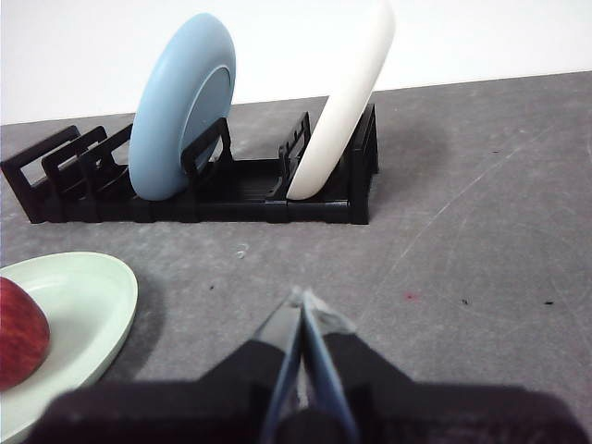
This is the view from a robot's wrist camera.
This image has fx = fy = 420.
| depth reading for the point at (357, 300) | 12.4 in |
| camera proximity the point at (396, 279) vs the point at (353, 352) | the point at (353, 352) |
| the point at (559, 296) z distance from camera | 11.4 in |
| extra camera distance the point at (93, 105) compared to the point at (121, 173) | 14.3 in |
| true distance the point at (357, 300) to the point at (93, 105) | 32.4 in |
| the point at (138, 273) depth | 15.4 in |
| the point at (353, 352) to the point at (121, 173) dist | 20.3 in |
